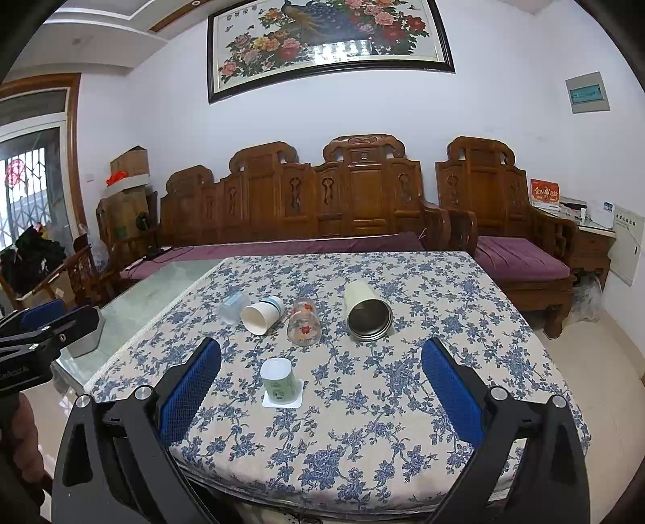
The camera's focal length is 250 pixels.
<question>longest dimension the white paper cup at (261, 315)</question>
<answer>101 mm</answer>
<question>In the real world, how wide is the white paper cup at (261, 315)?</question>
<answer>59 mm</answer>
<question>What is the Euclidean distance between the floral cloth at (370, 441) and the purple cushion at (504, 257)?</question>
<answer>1098 mm</answer>
